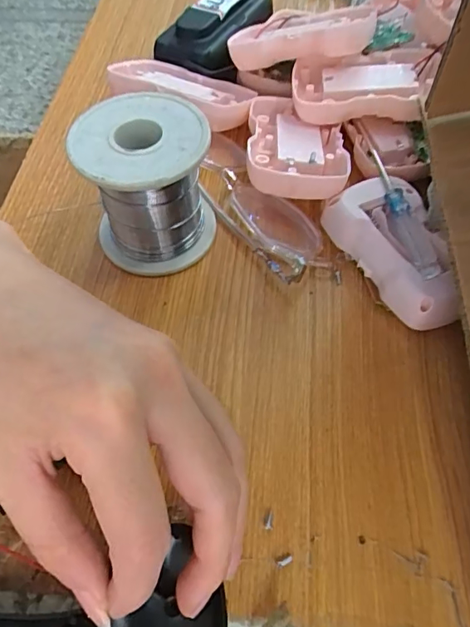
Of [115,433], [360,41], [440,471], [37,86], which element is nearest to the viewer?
[115,433]

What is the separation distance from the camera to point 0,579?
17.8cm

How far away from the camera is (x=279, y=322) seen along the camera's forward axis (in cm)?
23.6

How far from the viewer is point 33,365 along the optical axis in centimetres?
12.7

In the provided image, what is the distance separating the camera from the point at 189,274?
0.252 m

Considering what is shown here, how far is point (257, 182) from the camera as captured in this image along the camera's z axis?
24.9 cm

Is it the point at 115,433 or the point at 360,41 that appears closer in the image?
the point at 115,433

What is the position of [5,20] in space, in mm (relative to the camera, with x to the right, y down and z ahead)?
(-792, -1010, 1652)

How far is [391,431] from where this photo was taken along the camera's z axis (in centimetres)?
20.6

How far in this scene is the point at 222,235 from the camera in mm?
265

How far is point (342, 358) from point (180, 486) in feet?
0.366

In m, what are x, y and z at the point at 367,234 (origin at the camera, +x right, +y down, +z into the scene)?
(0.067, -0.040, 0.241)

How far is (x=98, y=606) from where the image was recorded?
144 millimetres

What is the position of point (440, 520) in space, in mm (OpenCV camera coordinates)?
(81, 81, 188)

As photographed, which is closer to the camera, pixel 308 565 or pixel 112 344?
pixel 112 344

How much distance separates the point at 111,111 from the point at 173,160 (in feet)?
0.149

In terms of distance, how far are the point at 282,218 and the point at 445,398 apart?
0.400 ft

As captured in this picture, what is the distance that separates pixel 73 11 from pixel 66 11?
36 mm

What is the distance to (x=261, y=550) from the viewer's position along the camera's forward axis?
18.2cm

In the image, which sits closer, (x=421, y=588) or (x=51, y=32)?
(x=421, y=588)

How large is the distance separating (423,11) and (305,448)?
267mm

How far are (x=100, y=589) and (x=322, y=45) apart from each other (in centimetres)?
29.3

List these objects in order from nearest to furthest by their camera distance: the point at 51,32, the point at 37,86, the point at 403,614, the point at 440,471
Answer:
the point at 403,614 → the point at 440,471 → the point at 37,86 → the point at 51,32
